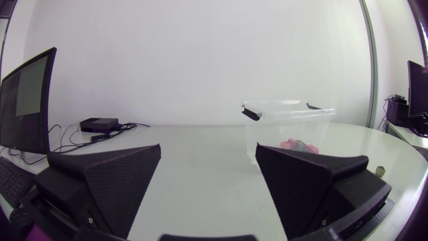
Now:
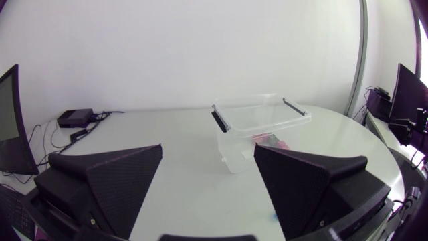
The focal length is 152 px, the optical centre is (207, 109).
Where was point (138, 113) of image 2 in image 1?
[165, 127]
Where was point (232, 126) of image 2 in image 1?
[264, 111]
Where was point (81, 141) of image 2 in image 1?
[101, 143]
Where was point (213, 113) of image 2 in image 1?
[244, 111]
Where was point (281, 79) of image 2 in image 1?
[303, 96]
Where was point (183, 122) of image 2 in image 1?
[210, 135]
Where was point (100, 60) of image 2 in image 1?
[132, 73]
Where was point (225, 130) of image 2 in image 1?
[257, 118]
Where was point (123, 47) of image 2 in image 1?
[155, 63]
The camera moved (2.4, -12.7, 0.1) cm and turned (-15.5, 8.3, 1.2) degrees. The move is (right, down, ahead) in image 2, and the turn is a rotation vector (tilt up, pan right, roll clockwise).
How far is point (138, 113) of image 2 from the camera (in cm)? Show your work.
Match in image 1: (165, 127)
Lens distortion: too large to triangulate
Depth ≈ 75.5 cm
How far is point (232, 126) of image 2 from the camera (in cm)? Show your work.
Match in image 1: (264, 111)
Lens distortion: small
Corrected for the turn = (264, 111) rotated by (15.5, -8.3, -1.2) degrees = (241, 69)
Parallax in y = 69 - 126 = -57 px
Pixels from centre = 69 - 109 = -40 px
Depth = (focal length * move down - pixels from centre * move ahead) / parallax = (152 * (-12.7) - (-40) * 0.1) / (-57) = (-1930.4 - (-4)) / (-57) = -1926.4 / (-57) = 33.8 cm
